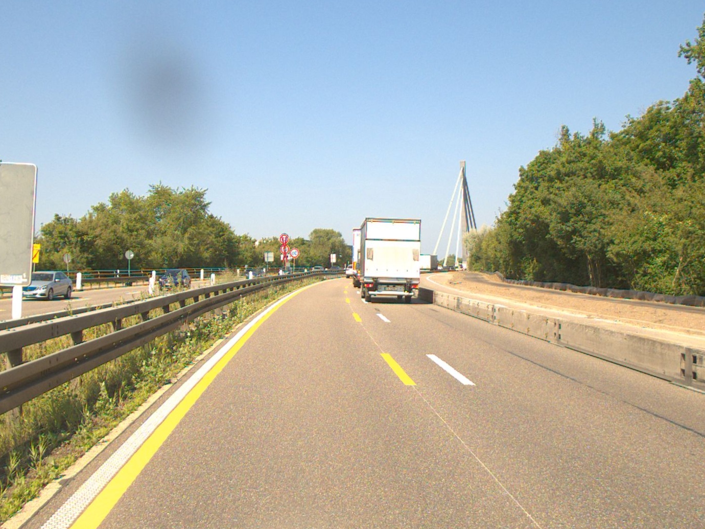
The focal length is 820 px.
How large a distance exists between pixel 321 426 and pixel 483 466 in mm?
1922

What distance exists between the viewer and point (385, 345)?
1590 centimetres

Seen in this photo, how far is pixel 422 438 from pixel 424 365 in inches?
213

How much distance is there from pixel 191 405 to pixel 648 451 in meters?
4.55

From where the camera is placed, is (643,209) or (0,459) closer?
(0,459)

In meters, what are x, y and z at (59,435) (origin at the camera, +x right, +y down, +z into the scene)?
(-2.44, 1.36, 6.77)

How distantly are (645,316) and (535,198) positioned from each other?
100 feet

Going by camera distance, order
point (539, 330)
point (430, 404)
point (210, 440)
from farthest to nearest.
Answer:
point (539, 330)
point (430, 404)
point (210, 440)

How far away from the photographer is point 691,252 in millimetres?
37005

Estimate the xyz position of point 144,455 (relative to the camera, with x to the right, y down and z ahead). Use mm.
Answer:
(-1723, 1511, 6791)

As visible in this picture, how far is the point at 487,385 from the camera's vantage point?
35.2 feet

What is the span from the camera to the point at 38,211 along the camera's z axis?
1115 centimetres

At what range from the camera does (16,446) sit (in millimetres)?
6589

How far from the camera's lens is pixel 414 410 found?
892 centimetres

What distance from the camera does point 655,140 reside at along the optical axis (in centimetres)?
5792

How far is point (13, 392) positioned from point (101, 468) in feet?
3.17

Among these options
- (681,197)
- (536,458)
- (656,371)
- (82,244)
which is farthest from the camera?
(82,244)

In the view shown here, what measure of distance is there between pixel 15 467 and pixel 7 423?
1452 millimetres

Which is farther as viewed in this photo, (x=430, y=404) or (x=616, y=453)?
(x=430, y=404)

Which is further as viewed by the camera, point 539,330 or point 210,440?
point 539,330

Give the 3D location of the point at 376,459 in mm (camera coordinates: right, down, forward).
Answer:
(189, 1480, 6610)

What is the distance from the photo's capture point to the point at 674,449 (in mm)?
7121

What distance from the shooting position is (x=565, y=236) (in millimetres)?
49106
